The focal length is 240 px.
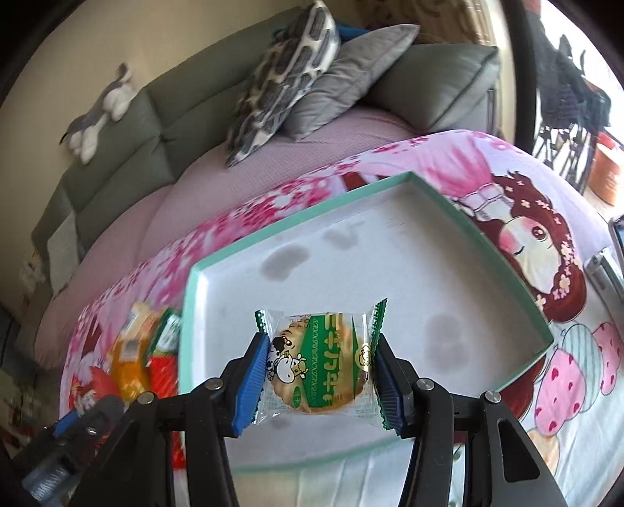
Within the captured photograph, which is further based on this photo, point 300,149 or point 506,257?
point 300,149

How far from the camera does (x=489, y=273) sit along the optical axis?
6.49 inches

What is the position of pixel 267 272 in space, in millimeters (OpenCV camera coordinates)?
(-53, -3, 260)

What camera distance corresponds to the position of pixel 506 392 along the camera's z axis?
0.374 ft

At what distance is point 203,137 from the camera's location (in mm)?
734

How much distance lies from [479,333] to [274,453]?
0.594 ft

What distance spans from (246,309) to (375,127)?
416 mm

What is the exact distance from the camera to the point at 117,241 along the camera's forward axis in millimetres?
630

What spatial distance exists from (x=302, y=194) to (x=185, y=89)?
888 millimetres

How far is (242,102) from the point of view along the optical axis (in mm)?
411

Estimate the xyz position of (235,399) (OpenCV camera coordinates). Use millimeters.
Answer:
(-26, 40, 67)

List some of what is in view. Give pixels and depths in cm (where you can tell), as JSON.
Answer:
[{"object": "green cow-print biscuit packet", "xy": [320, 367], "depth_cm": 9.2}, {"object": "plush toy", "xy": [101, 113]}]

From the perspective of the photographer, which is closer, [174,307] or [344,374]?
[344,374]

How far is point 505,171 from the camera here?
9.04 inches

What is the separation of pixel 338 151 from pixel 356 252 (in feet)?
0.823

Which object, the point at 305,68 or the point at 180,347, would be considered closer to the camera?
the point at 180,347

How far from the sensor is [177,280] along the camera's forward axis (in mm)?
316

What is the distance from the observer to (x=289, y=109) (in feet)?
1.378
